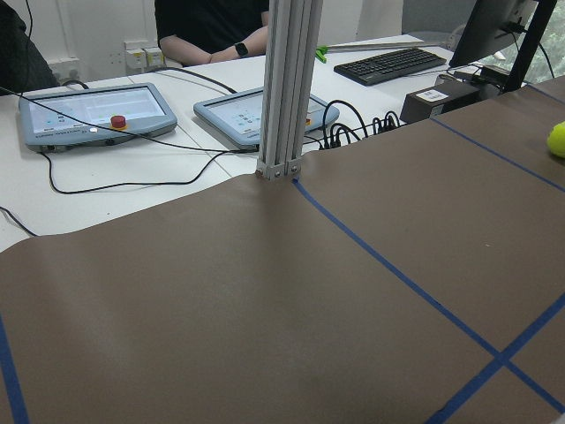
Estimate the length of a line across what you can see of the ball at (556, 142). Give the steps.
True size ≈ 5.6 cm
Endpoints: (556, 124), (556, 155)
Size in the image = 155 − 124 = 31 px
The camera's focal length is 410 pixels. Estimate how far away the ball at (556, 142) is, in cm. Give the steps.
Depth = focal length × true size ÷ size in the image = 410 × 5.6 ÷ 31 = 74.1 cm
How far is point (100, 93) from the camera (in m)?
0.97
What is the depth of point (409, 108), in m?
1.04
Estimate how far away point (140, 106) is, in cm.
93.4
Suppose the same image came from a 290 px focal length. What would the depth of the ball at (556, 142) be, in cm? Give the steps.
Depth = focal length × true size ÷ size in the image = 290 × 5.6 ÷ 31 = 52.4 cm
